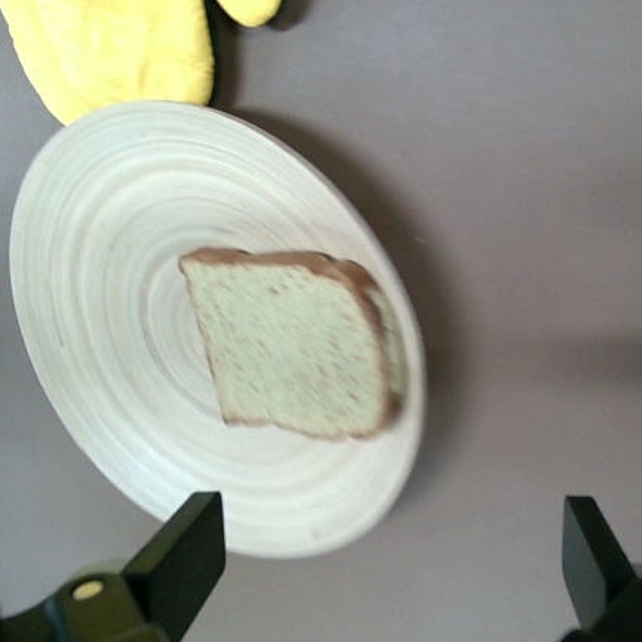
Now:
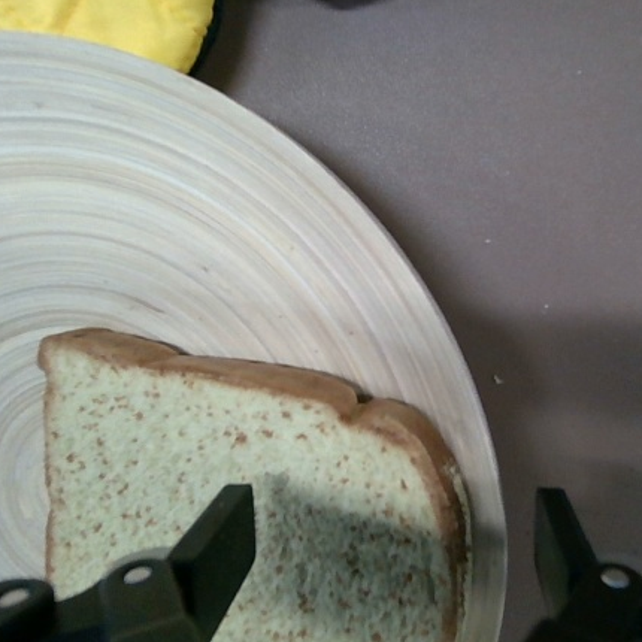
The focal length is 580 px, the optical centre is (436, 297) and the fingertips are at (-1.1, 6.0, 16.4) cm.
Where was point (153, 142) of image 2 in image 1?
[198, 144]
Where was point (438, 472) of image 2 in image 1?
[360, 292]
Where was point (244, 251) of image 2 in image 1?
[258, 193]
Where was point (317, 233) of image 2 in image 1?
[286, 178]
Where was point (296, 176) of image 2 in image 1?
[267, 150]
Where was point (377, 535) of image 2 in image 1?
[342, 329]
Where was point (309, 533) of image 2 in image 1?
[315, 334]
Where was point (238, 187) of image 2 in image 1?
[244, 160]
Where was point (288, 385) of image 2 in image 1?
[289, 261]
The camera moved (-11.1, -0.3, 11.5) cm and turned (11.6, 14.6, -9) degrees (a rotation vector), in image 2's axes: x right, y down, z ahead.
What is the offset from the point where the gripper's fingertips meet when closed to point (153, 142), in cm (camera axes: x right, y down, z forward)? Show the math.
In image 1: (198, 144)
Lens distortion: small
With the camera's turn undone = (198, 144) rotated by (-11.6, -14.6, 9) degrees = (38, 201)
Shift in x = 38 - 153 = -115 px
Pixels from centre = 38 - 436 = -398 px
Depth = (focal length * move right - pixels from centre * move ahead) / shift = (580 * (-11.1) - (-398) * 11.5) / (-115) = (-6438 - (-4577)) / (-115) = -1861 / (-115) = 16.2 cm
Right of the camera = (x - centre x) * depth / focal length = (153 - 436) * 16.2 / 580 = -7.9 cm
Down from the camera = (y - centre y) * depth / focal length = (142 - 297) * 16.2 / 580 = -4.3 cm
From the fingertips = (right, down, depth) - fingertips = (-7.9, -4.3, 16.2) - (-1.1, 6.0, 16.4) = (-6.8, -10.3, -0.2) cm
Between the fingers? no
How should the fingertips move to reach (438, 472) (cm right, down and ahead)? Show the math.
In image 1: (360, 292)
Lens distortion: small
With the camera's turn undone = (360, 292) rotated by (-11.6, -14.6, 9) degrees = (190, 389)
Shift in x = 190 - 438 = -248 px
Pixels from centre = 190 - 436 = -246 px
Depth = (focal length * move right - pixels from centre * move ahead) / shift = (580 * (-11.1) - (-246) * 11.5) / (-248) = (-6438 - (-2829)) / (-248) = -3609 / (-248) = 14.6 cm
Right of the camera = (x - centre x) * depth / focal length = (438 - 436) * 14.6 / 580 = 0.1 cm
Down from the camera = (y - centre y) * depth / focal length = (472 - 297) * 14.6 / 580 = 4.4 cm
From the fingertips = (right, down, depth) - fingertips = (0.1, 4.4, 14.6) - (-1.1, 6.0, 16.4) = (1.2, -1.6, -1.8) cm
Between the fingers? maybe
